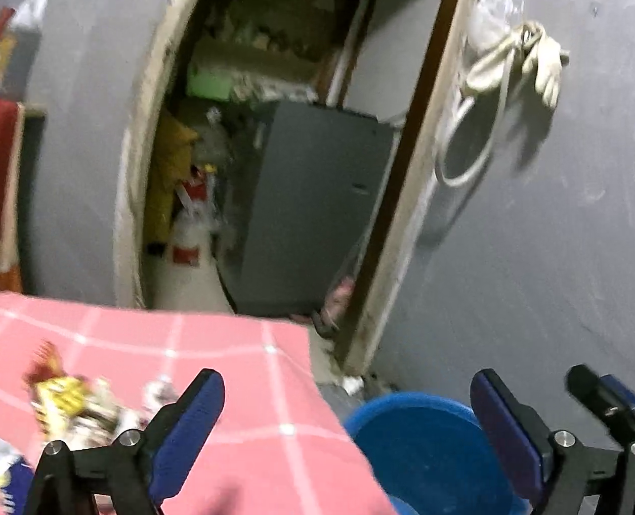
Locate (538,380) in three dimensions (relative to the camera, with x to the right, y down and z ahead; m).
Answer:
(0.494, 0.270, 0.526)

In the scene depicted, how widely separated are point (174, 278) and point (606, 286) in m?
1.58

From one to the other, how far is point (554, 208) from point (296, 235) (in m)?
0.85

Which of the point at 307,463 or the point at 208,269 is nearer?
the point at 307,463

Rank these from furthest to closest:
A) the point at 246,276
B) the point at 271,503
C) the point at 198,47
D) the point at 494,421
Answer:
1. the point at 198,47
2. the point at 246,276
3. the point at 271,503
4. the point at 494,421

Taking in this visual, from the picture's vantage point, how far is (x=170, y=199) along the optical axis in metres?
1.42

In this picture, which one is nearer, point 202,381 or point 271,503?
point 202,381

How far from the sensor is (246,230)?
108.8 centimetres

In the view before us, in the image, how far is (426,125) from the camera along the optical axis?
0.77 meters

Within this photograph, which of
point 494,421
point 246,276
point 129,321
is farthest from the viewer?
point 246,276

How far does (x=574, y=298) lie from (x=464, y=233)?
14.59 inches

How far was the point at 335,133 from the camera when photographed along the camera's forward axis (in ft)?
3.40

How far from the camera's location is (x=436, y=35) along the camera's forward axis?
0.72 meters

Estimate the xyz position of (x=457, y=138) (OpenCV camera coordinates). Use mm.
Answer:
(380, -343, 760)

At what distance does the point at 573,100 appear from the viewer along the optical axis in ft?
1.56

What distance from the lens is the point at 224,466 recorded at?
6.95 inches

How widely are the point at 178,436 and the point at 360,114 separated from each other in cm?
114.7

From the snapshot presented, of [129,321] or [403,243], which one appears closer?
[129,321]

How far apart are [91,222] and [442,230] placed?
0.92 m

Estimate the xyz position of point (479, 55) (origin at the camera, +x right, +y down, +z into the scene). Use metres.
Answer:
(0.402, -0.544, 0.601)

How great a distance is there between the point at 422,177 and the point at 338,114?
41.0cm

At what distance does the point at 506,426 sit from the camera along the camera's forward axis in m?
0.07

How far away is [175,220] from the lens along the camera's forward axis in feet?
4.85
